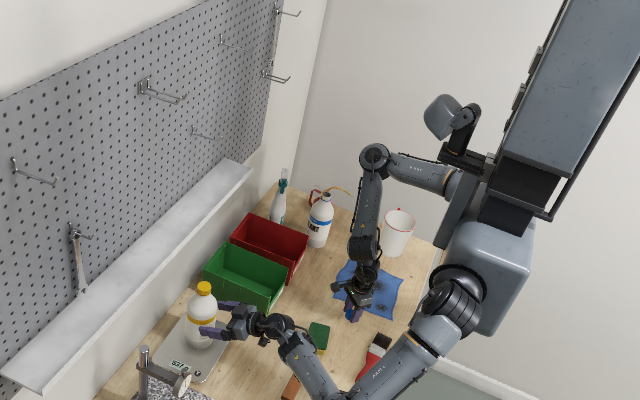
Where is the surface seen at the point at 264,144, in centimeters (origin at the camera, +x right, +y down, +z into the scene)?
(-20.2, -20.2, 207.9)

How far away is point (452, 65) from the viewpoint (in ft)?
6.859

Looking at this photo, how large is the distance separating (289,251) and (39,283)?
42.86 inches

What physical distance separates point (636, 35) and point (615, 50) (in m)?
0.040

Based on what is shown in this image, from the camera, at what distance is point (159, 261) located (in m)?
1.314

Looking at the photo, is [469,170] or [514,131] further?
[469,170]

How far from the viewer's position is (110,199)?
117.1cm

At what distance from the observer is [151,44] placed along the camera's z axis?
3.600 ft

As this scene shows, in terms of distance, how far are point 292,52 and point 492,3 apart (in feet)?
2.287

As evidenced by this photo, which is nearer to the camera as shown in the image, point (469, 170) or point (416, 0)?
point (469, 170)

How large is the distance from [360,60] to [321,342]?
1088 mm

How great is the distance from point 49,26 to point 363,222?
3.407 ft

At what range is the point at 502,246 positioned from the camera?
1.277 meters

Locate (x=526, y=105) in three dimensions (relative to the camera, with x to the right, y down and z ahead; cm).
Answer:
(40.8, -18.7, 113.0)

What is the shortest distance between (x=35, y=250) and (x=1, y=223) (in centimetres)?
11.9

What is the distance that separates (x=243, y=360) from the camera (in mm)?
1691

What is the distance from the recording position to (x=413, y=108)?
223.5 cm

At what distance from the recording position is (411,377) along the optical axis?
121.9 centimetres

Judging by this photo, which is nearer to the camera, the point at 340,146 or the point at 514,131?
the point at 514,131

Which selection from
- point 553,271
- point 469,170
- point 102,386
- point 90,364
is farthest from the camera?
point 553,271

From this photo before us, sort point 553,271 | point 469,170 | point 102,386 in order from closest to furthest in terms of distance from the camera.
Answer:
point 469,170 → point 102,386 → point 553,271

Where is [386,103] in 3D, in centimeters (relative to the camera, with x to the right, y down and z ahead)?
(26.4, -38.3, 226.5)

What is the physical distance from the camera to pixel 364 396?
1224 millimetres
